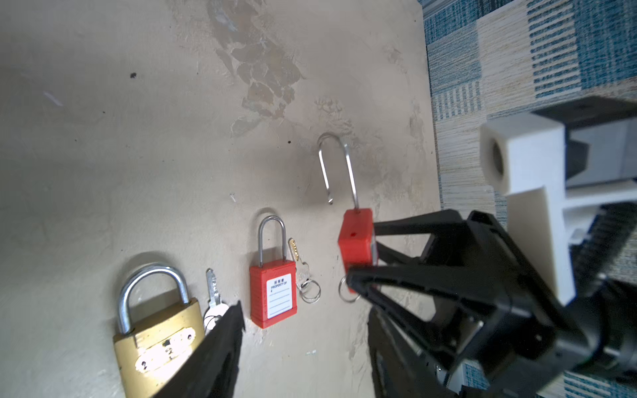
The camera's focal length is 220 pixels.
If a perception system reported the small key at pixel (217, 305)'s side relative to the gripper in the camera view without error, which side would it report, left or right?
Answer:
Left
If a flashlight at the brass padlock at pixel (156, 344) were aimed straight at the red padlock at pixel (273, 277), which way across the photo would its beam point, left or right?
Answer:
Right
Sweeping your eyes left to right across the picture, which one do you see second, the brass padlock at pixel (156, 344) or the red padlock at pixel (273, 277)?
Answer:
The red padlock
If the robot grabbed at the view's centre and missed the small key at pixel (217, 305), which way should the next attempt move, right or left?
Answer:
Left
